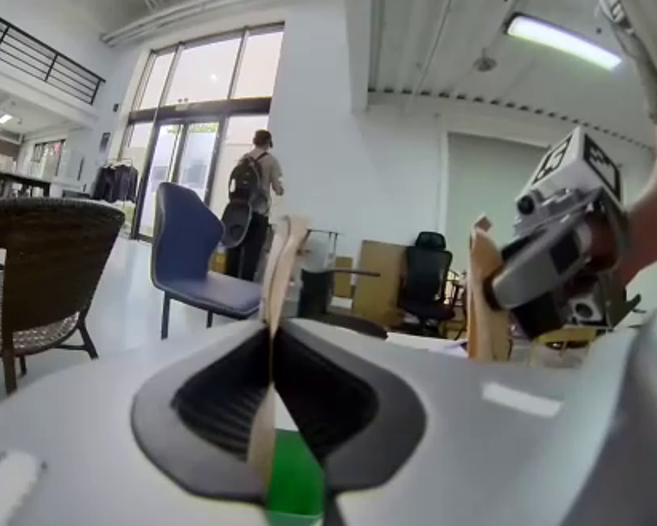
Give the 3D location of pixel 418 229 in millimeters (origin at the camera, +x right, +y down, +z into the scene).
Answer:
(1063, -365, 2871)

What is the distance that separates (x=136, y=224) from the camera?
10.637 feet

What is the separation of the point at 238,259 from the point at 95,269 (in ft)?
6.453

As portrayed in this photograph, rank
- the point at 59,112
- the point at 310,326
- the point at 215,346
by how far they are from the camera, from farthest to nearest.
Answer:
the point at 59,112
the point at 310,326
the point at 215,346

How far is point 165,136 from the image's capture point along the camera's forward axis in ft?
10.184

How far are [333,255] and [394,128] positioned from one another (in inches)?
68.71

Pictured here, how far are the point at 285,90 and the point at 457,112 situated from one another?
231.8 centimetres

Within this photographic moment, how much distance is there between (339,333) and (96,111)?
246.01 inches

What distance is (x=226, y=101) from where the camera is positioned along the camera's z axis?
2932mm

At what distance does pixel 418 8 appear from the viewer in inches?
50.50

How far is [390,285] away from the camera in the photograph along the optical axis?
2.890 meters

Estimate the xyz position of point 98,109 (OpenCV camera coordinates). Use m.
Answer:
(-4.681, -3.020, 2.808)

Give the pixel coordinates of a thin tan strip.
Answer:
[274,325]

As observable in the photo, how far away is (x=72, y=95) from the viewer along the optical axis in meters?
2.220

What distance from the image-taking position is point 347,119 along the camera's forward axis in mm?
2734

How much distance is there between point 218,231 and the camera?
42.19 inches

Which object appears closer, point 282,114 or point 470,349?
point 470,349

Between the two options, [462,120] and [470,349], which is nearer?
[470,349]
